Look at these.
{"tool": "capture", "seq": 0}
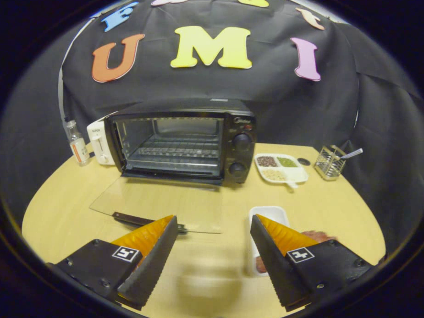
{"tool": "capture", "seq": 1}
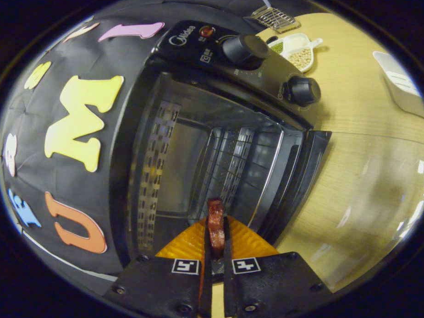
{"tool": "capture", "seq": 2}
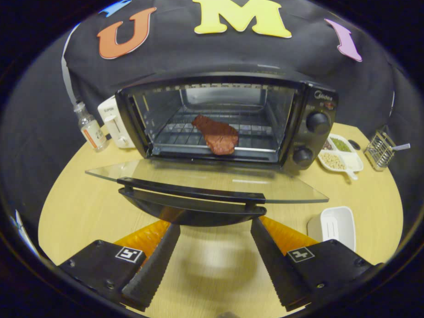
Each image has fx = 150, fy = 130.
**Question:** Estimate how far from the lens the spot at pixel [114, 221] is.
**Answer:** approximately 8.1 inches

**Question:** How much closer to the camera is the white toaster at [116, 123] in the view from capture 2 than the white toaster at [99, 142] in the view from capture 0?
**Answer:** 2.2 inches

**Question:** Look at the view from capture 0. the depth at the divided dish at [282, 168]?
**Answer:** approximately 16.0 inches

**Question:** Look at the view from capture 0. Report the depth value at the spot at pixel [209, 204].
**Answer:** approximately 12.1 inches

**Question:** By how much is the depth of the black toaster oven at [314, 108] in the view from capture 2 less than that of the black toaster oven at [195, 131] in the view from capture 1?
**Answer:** 6.2 inches

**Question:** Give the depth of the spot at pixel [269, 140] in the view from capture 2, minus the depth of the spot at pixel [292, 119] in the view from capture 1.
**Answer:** 6.2 inches

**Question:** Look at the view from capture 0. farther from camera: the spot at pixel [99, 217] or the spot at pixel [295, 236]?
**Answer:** the spot at pixel [99, 217]

